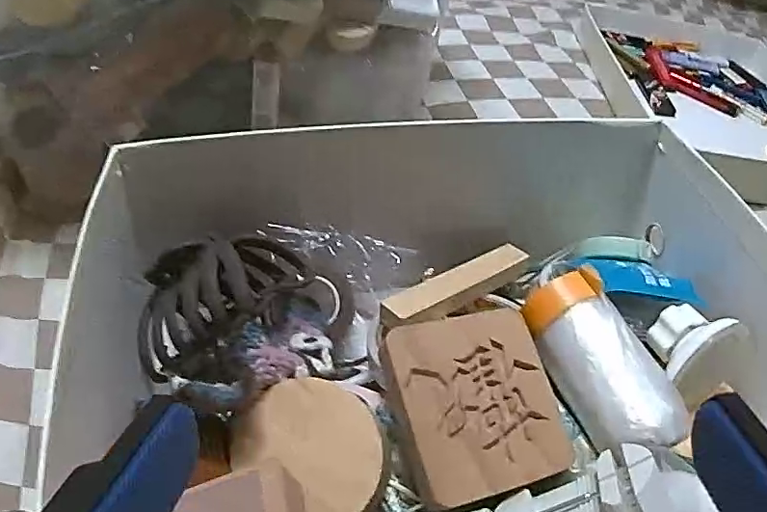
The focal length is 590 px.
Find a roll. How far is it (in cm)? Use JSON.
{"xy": [605, 361], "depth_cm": 22.9}
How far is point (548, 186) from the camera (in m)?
0.34
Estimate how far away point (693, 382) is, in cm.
24.6
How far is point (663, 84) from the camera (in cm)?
61.4
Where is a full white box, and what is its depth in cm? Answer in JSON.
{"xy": [350, 168], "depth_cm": 29.2}
